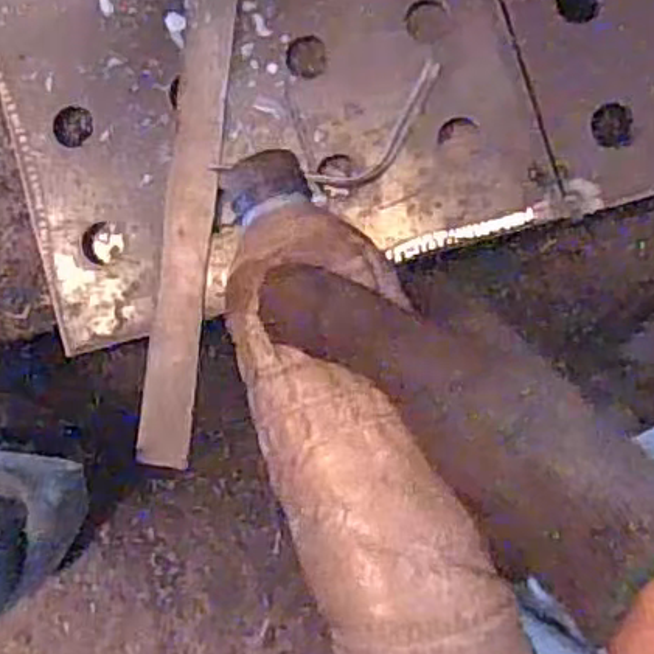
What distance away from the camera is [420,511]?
316 mm

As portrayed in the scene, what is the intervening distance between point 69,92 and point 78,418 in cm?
20.3

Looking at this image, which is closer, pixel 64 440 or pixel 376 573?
pixel 376 573

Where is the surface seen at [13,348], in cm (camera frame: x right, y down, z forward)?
(-20.2, 1.4, 58.2)

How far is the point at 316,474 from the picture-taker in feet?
1.039

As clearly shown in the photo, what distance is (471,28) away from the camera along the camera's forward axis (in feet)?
1.731

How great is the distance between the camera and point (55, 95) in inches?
21.44

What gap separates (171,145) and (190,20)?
0.251ft

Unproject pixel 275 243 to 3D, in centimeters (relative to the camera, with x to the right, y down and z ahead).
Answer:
(-1.9, -3.1, 33.4)

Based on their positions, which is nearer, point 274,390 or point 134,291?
point 274,390

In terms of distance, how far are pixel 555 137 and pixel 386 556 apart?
308mm

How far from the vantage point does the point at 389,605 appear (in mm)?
309

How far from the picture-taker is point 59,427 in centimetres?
56.0

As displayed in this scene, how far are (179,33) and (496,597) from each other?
1.227ft

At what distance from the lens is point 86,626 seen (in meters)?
0.667

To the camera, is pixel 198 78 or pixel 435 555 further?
pixel 198 78

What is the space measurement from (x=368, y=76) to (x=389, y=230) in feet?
0.305

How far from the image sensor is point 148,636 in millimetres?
664

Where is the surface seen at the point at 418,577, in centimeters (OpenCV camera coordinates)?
(2.9, 7.9, 30.8)

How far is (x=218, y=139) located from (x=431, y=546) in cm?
31.0

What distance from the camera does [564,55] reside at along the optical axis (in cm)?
52.8
